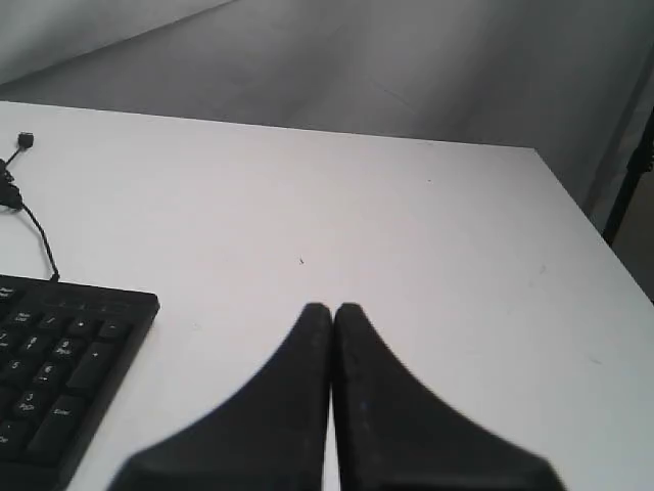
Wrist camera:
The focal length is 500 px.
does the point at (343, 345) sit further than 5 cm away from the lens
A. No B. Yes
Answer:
B
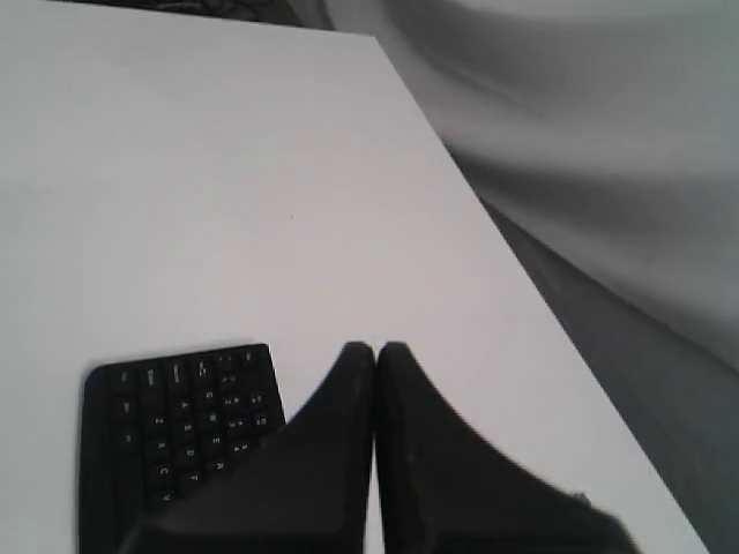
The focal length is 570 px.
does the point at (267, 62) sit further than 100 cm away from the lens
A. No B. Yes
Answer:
A
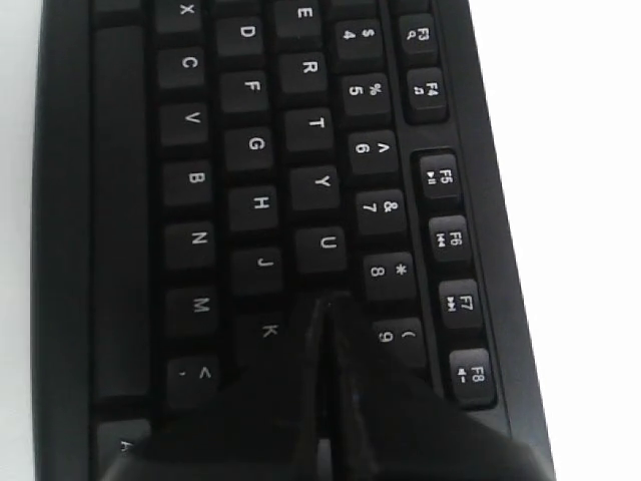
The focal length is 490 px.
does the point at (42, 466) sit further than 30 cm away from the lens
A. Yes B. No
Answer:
B
